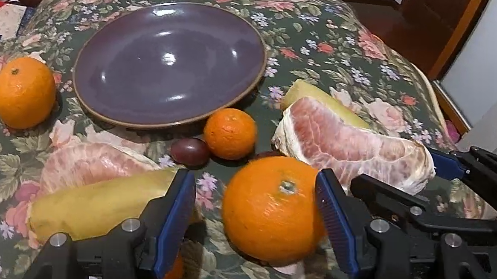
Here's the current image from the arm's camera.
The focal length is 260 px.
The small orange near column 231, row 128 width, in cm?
3.6 cm
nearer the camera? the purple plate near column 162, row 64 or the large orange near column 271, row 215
The large orange
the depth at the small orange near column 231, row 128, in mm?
172 mm
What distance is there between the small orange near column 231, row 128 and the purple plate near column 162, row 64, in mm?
119 mm
